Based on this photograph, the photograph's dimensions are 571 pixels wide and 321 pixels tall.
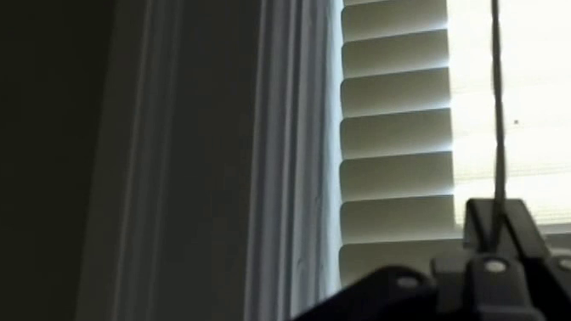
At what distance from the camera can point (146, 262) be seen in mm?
291

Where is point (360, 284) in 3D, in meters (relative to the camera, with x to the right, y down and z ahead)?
(0.014, 0.024, 0.118)

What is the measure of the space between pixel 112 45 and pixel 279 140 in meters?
0.10

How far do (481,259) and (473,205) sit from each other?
0.03 m

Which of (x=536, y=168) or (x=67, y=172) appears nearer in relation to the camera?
(x=536, y=168)

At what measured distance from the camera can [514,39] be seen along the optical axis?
0.30 m

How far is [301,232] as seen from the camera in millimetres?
284

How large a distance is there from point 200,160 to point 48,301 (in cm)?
11.8

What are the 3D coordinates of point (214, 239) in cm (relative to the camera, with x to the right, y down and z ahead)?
(-3.1, 3.5, 28.4)

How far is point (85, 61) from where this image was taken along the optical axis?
0.38 m

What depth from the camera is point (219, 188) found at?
0.952 feet

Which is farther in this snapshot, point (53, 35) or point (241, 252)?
point (53, 35)

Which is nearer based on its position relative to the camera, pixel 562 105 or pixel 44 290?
pixel 562 105

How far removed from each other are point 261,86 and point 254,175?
0.04 metres

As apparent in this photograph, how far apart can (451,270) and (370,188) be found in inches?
6.84

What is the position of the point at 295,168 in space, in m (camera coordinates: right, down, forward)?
(0.005, 0.004, 0.288)

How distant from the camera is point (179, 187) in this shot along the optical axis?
298 millimetres

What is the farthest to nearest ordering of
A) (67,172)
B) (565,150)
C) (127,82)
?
(67,172) > (127,82) > (565,150)

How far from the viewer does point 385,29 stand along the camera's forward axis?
32.4 centimetres

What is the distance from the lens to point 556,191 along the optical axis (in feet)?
0.90

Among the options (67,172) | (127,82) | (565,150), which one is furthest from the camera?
(67,172)

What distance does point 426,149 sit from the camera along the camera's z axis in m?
0.29

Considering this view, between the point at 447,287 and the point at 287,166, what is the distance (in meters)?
0.17
